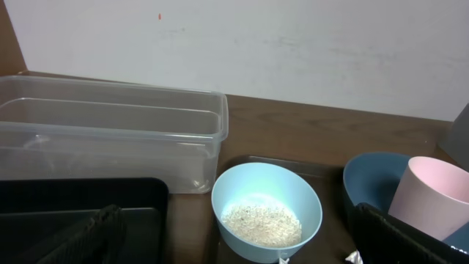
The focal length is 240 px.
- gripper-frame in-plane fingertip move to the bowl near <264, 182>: Right by 0.038 m, then down by 0.124 m.
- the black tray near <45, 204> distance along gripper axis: 0.127 m.
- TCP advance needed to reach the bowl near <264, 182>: 0.180 m.
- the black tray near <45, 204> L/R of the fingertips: Left.
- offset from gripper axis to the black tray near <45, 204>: Left by 0.211 m, then down by 0.114 m.
